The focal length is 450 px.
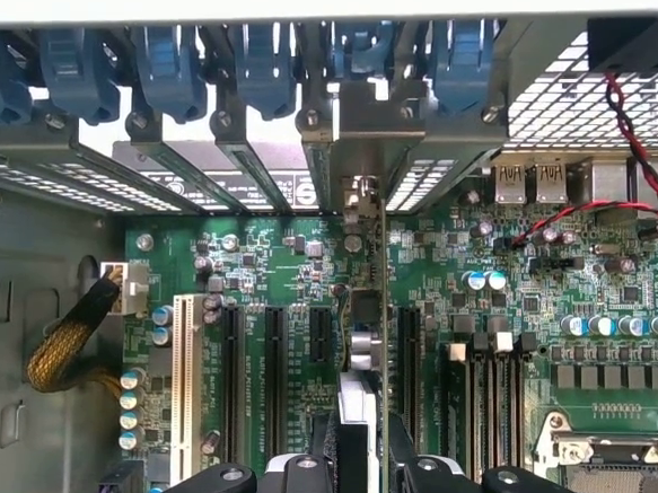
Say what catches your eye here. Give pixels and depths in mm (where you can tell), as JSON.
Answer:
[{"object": "gpu", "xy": [383, 322]}, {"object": "card", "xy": [363, 137], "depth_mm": 102}]

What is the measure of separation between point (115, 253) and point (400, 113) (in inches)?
6.76

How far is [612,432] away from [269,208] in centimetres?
18.8

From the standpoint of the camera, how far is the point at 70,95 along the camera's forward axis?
0.094 m

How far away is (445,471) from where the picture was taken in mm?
95

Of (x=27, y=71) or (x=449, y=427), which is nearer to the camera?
(x=27, y=71)

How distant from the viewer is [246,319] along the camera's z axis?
210 millimetres

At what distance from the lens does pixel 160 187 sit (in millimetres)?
159

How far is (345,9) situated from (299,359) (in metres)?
0.170

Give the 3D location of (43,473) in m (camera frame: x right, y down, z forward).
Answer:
(-0.109, 0.087, 0.163)

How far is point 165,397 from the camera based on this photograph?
20.6cm

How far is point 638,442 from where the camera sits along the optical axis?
0.198m

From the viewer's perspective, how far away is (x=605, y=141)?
16.8 centimetres

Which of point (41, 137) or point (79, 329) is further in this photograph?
point (79, 329)

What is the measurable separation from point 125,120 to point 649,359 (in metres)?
0.234

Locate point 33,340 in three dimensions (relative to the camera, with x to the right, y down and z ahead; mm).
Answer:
(-109, 35, 160)

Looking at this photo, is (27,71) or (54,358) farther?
(54,358)

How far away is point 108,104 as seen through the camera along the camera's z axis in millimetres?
98
